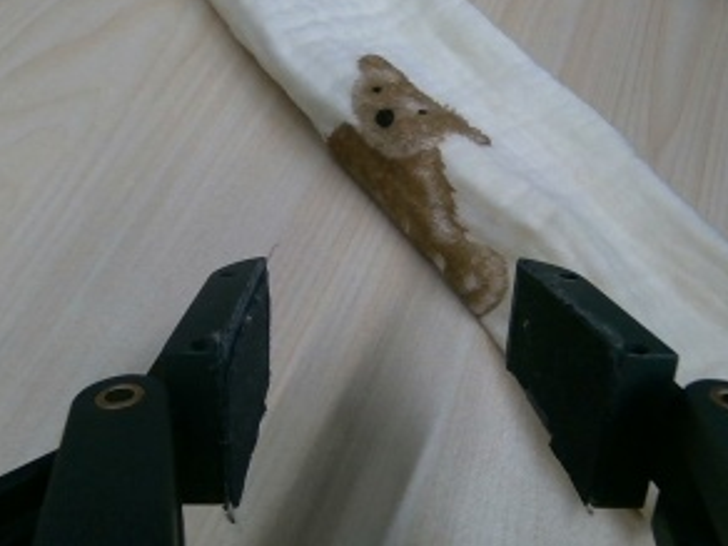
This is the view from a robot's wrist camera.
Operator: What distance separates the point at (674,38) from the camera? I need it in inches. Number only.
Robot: 8.6
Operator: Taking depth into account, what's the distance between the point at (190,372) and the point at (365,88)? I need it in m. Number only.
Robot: 0.116
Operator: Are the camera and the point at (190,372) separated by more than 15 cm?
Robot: No.
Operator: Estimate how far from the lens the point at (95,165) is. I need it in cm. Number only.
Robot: 14.5
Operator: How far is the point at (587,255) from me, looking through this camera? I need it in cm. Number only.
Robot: 15.1
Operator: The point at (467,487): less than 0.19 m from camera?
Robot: Yes.
